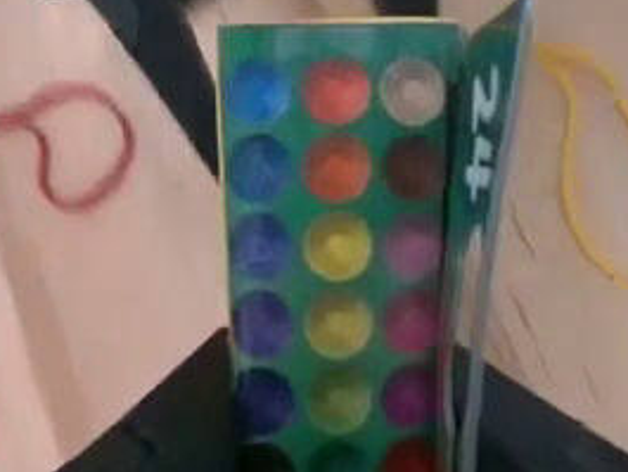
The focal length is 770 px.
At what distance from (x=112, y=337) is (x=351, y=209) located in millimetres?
183

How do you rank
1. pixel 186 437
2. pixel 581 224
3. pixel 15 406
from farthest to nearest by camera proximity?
1. pixel 15 406
2. pixel 581 224
3. pixel 186 437

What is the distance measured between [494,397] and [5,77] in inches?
9.86

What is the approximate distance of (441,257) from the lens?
3.29 inches

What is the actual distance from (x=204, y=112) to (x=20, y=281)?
14.3cm

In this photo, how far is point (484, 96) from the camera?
7.6cm

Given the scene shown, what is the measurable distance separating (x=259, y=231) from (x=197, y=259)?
0.550ft

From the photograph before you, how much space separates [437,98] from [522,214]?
0.15m

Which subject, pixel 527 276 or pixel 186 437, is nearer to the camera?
pixel 186 437

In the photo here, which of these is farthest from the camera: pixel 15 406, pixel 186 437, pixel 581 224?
pixel 15 406

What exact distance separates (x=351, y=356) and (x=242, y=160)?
24 millimetres

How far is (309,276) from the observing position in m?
0.08

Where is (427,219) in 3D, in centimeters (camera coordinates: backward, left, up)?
(-8.3, -1.2, 0.2)

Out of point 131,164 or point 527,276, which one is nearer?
point 527,276

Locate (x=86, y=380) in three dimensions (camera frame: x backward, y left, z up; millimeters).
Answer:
(-247, 75, -47)

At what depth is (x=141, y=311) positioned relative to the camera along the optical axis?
0.25 meters

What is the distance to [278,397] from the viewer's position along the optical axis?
8.4 cm

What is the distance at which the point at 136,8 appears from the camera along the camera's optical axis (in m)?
0.14

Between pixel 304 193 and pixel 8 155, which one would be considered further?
pixel 8 155

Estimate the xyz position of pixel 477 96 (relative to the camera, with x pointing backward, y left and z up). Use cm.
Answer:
(-7.7, -1.6, 1.4)

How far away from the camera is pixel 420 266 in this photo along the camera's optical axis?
0.275 ft

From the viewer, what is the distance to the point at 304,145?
82 mm

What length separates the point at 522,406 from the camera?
0.08 meters
